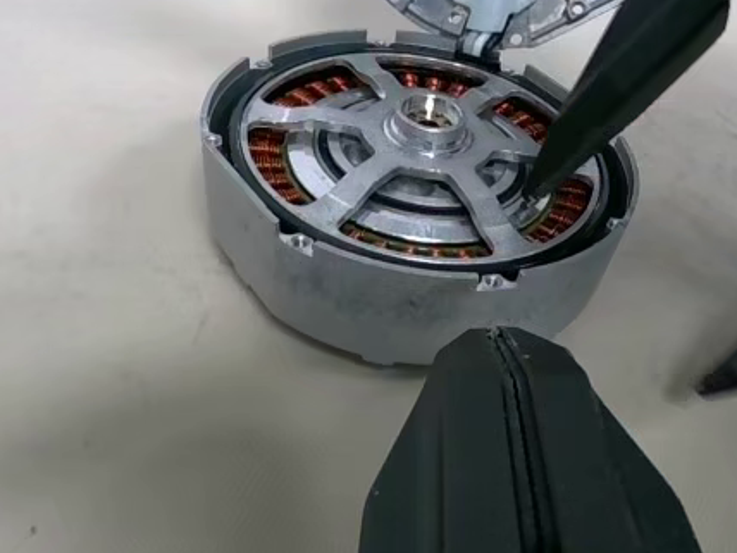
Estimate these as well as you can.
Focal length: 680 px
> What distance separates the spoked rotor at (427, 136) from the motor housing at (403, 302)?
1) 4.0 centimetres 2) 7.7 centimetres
1) 4.0 centimetres
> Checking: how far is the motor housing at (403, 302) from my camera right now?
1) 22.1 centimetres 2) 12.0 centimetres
2) 12.0 centimetres
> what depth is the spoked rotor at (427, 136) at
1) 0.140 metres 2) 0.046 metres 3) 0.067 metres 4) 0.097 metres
1) 0.140 metres
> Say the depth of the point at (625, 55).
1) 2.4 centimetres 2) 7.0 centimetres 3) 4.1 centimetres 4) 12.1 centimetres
4) 12.1 centimetres
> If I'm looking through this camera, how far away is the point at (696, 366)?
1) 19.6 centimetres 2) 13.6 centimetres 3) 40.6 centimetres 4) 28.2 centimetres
2) 13.6 centimetres
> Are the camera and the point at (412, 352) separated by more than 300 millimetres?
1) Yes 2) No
2) No
